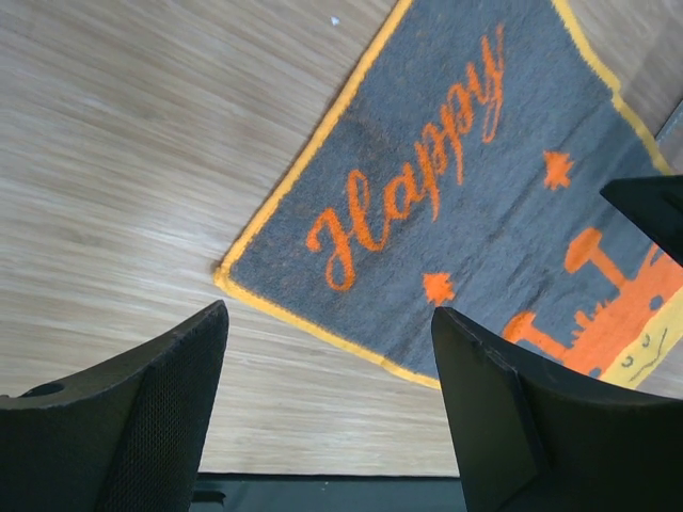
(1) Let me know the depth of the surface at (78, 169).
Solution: roughly 19.0 cm
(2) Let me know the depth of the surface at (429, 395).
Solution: roughly 35.2 cm
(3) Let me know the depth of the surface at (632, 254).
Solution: roughly 37.2 cm
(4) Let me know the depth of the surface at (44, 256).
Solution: roughly 20.1 cm
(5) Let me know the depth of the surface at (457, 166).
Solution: roughly 26.5 cm
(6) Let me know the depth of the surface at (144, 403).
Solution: roughly 8.2 cm
